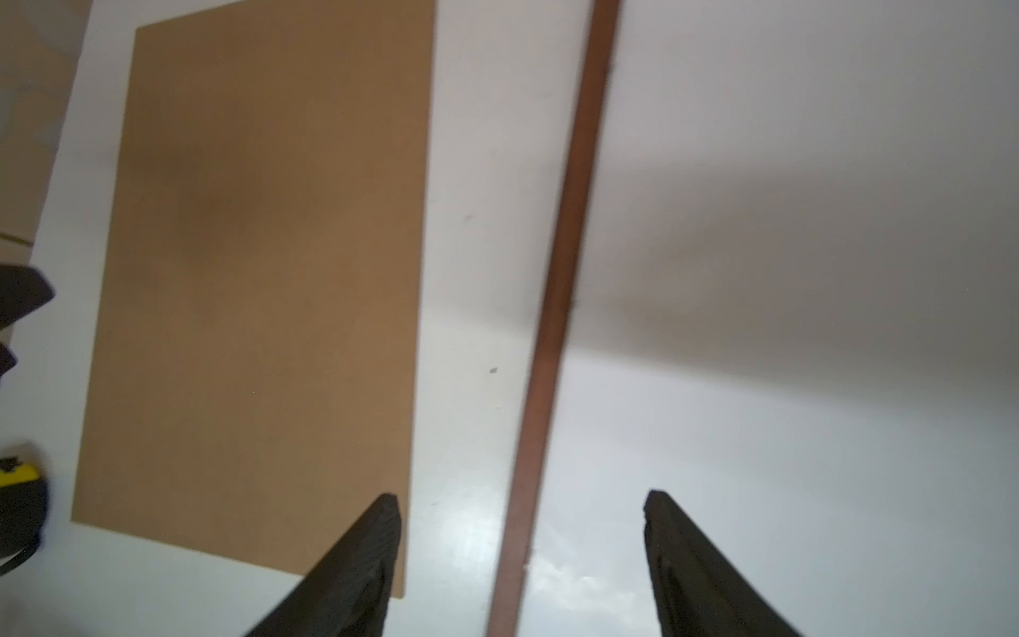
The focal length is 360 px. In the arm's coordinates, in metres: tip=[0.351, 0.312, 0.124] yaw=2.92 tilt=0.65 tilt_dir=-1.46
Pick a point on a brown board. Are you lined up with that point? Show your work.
Brown board: pixel (245, 439)
Spot straight below the gripper: (565, 435)
Gap right in the picture: about -0.228 m
Gap up in the picture: about -0.011 m
Picture right, in the arm's axes = (cos(yaw), sin(yaw)) = (cos(2.92), sin(2.92)) = (-0.976, 0.220)
Picture up, in the arm's axes = (-sin(yaw), cos(yaw)) = (-0.220, -0.976)
Move = gap right * picture right + gap up * picture up = -0.228 * (-0.976, 0.220) + (-0.011) * (-0.220, -0.976) = (0.225, -0.039) m
Target = tip + move = (0.351, 0.312) + (0.225, -0.039) = (0.576, 0.273) m
Length of the move = sqrt(0.225^2 + (-0.039)^2) = 0.228 m
Lined up (within 0.02 m)? 0.228 >= 0.02, so no
